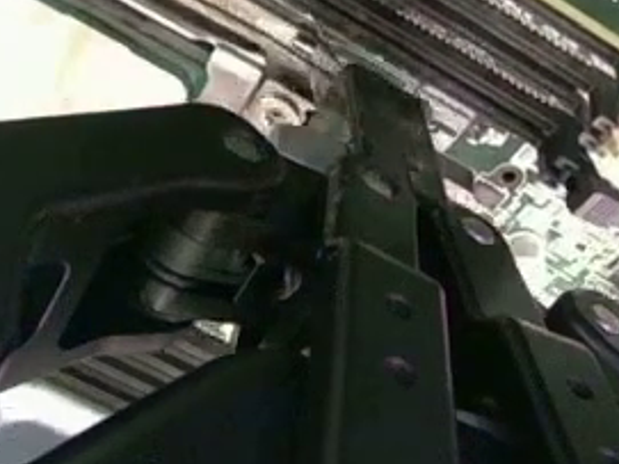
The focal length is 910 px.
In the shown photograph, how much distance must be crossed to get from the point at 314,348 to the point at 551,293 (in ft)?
0.38

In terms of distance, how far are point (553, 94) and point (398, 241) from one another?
0.06 meters

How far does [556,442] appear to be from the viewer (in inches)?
3.37

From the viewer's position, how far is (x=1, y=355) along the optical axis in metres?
0.07

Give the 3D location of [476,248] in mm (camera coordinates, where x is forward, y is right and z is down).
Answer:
(122, 22, 2)

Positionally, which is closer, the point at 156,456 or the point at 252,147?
the point at 156,456

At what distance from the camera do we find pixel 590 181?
151 mm

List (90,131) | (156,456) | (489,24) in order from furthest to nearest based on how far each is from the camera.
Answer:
(489,24)
(90,131)
(156,456)

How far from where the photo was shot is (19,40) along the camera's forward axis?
0.16 meters

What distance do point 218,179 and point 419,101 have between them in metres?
0.06

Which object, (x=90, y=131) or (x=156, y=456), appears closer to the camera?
(x=156, y=456)

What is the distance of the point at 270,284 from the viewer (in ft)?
0.38

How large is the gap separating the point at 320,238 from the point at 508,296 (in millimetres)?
25

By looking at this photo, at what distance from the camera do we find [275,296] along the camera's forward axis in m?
0.12

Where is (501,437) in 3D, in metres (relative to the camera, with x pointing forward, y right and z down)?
(0.094, 0.020, 0.021)

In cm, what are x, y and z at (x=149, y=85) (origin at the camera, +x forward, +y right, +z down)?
(16.3, -2.9, -2.7)

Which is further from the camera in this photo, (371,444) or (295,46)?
(295,46)

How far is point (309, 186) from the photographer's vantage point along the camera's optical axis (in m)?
0.12

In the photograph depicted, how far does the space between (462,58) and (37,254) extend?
3.67 inches

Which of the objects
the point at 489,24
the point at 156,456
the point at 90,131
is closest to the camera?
the point at 156,456

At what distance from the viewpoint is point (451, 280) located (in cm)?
11.4

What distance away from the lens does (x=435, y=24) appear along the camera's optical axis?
15.5 centimetres
